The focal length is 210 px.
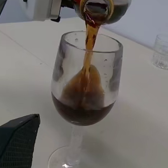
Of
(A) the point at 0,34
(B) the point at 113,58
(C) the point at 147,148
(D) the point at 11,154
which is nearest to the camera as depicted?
(D) the point at 11,154

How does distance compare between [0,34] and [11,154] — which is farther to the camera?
[0,34]

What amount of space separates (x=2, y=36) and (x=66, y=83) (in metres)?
0.530

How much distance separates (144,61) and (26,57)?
0.342 metres

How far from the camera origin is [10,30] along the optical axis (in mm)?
710

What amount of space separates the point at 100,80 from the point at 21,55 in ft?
1.338

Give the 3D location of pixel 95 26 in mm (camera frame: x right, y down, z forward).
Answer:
(12, -55, 208)

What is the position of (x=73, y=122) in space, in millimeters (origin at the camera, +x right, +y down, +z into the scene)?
(-11, 41, 222)

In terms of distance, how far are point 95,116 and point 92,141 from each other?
126mm

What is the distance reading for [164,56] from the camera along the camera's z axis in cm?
60.0

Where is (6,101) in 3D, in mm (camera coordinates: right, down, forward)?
(-139, 33, 384)

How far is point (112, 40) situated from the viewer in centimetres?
21.3

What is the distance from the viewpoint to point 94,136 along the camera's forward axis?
0.336 m

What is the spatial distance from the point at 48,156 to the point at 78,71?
0.157 meters

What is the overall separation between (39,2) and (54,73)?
0.066 m

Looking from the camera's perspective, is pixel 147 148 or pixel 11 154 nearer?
pixel 11 154

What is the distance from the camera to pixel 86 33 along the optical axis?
0.218 metres

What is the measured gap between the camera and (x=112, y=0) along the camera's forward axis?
193mm

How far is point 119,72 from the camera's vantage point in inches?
8.28

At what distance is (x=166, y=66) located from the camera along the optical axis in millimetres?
610

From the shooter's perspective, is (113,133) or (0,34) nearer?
(113,133)

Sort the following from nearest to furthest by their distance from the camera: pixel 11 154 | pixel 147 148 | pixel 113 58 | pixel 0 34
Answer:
pixel 11 154 → pixel 113 58 → pixel 147 148 → pixel 0 34

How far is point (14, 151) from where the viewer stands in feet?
0.234
